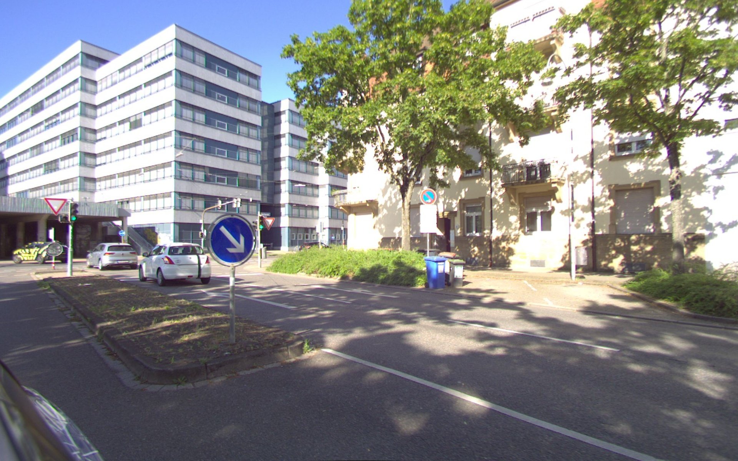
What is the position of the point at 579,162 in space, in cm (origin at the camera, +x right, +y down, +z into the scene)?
(1013, -304, 1800)

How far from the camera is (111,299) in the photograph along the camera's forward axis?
8738mm

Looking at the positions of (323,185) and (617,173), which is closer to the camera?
(617,173)

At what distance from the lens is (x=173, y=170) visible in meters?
47.8

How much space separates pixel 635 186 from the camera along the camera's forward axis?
1647 centimetres

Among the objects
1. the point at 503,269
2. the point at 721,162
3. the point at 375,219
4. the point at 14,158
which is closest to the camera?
the point at 721,162

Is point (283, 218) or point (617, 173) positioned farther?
point (283, 218)

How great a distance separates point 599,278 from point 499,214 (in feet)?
22.1

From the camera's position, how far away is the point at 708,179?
14737 millimetres

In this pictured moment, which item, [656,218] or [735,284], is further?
[656,218]

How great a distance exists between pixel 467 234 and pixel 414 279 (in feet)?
33.0

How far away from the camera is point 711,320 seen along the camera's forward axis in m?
7.68

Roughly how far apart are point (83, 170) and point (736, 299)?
239ft

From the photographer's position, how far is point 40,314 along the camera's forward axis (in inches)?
313

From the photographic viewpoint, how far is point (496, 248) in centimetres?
2088

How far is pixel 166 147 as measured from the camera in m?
48.9

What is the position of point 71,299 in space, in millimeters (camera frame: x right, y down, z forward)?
(-6894, 1621, 9064)

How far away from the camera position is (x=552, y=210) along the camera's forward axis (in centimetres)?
1892

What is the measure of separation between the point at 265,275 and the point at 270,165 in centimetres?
4706

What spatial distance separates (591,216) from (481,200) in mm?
5724

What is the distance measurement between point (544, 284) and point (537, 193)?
7.09 m

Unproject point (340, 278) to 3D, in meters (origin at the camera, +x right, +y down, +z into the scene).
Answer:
(-0.95, 2.04, 16.16)

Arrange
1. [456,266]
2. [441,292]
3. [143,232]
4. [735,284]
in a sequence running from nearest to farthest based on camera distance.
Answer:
[735,284]
[441,292]
[456,266]
[143,232]
